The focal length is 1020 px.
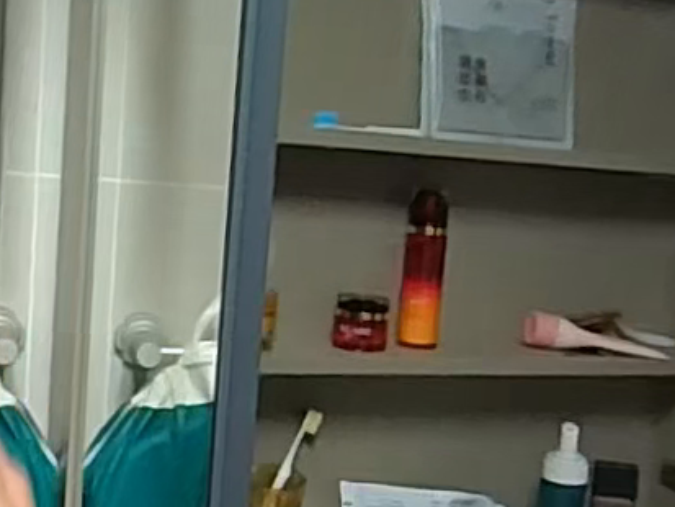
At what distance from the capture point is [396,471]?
1.111m

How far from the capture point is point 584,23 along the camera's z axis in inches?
50.41

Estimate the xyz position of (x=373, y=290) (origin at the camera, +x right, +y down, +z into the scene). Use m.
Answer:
(0.034, 0.039, 1.058)

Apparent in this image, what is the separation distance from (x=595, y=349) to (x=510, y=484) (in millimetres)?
175

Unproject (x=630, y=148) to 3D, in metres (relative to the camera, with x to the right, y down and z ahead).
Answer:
(0.337, -0.121, 1.236)

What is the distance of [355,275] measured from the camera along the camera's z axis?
1054 mm

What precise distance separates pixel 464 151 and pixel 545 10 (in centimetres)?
17.7

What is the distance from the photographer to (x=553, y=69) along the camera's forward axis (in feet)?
3.537

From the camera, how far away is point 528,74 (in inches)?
41.72

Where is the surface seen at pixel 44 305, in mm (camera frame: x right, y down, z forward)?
(-284, 50, 964)

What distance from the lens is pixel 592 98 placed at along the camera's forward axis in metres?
1.279

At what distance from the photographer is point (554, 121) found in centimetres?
108.9

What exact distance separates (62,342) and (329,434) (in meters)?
0.295

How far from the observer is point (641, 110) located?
4.027 feet

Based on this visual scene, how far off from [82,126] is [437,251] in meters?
0.378

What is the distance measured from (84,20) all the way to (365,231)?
343mm

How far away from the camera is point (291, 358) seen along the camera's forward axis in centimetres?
103.2
